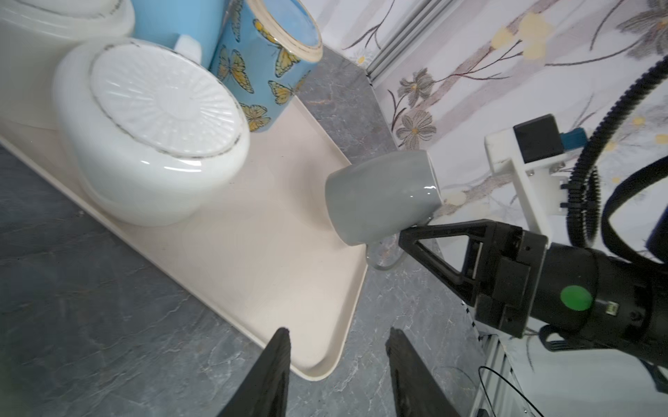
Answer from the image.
the butterfly mug distance along gripper axis (centimeters): 17
tool tip to the beige tray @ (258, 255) (centimeters): 15
the butterfly mug L/R of the fingertips: left
gripper-frame up/down to the butterfly mug (centimeters): up 11
